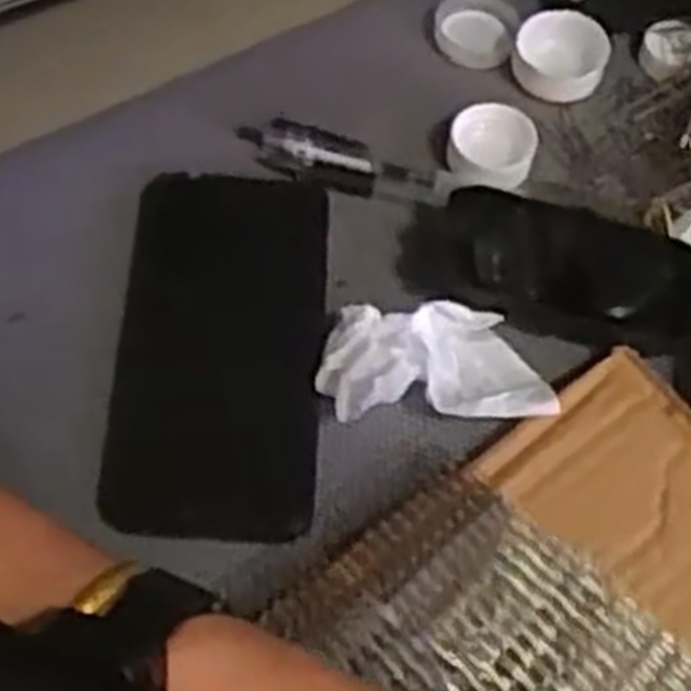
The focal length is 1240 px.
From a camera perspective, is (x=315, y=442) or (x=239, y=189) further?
(x=239, y=189)

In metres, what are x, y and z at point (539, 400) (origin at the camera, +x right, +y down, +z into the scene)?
(0.076, 0.022, 0.487)

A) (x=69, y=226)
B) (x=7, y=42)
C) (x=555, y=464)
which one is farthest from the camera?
(x=7, y=42)

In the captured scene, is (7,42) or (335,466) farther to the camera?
(7,42)

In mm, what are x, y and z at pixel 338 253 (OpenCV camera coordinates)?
(-3, -40, 537)

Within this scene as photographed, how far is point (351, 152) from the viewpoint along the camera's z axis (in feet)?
1.84

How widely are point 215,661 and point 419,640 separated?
0.11 meters

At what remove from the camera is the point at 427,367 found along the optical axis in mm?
485

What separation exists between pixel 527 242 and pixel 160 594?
24.5 centimetres

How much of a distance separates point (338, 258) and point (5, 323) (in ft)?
0.47

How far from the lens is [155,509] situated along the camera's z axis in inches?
18.46

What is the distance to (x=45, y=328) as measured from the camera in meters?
0.52

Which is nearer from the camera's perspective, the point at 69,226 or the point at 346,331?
the point at 346,331

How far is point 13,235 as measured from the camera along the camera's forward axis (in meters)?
0.53

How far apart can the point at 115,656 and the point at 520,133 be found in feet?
1.06

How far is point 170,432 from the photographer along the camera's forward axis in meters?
0.49

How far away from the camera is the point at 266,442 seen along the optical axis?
0.49 meters

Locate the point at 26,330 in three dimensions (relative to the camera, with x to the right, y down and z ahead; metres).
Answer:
(-0.133, -0.006, 0.516)

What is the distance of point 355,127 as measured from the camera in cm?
58.0

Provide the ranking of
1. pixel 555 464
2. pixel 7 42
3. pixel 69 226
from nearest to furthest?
pixel 555 464
pixel 69 226
pixel 7 42

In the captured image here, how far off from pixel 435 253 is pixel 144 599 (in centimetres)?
23.6

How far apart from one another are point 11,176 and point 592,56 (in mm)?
280

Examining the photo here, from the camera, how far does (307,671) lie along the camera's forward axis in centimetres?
33.9
